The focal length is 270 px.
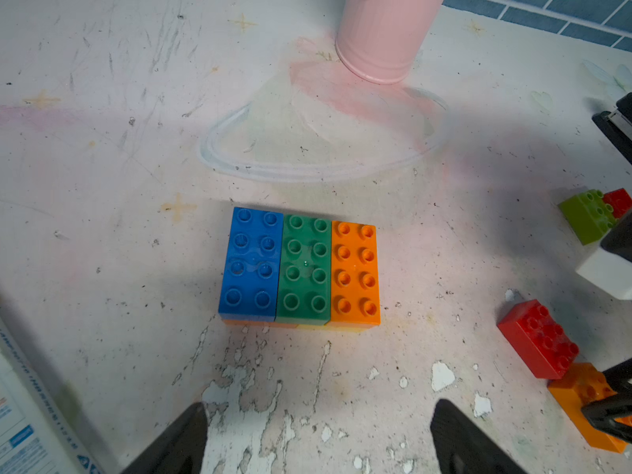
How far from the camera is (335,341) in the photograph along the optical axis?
18.8 cm

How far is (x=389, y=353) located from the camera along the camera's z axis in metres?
0.191

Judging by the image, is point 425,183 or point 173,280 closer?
point 173,280

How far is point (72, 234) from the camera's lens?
0.186 meters

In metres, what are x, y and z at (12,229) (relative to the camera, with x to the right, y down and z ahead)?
(-0.202, -0.004, 0.181)

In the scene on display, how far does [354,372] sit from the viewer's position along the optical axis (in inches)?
7.17

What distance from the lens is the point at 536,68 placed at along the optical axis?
386mm

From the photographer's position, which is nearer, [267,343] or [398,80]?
[267,343]

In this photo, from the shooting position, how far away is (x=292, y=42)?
305 millimetres

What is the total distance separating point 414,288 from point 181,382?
0.179 meters

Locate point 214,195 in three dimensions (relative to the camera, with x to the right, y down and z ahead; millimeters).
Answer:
(-81, -30, 216)

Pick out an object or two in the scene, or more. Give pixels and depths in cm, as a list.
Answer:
- orange brick (355, 272): 17.0 cm
- green brick (304, 266): 16.6 cm
- blue brick (250, 263): 16.1 cm

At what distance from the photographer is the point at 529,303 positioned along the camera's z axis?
0.697 ft

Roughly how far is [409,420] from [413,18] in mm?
315

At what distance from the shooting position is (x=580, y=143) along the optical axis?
0.337 meters

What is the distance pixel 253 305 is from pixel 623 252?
0.194 metres

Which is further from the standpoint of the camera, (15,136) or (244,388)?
(15,136)

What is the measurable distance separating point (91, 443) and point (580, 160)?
1.707 ft
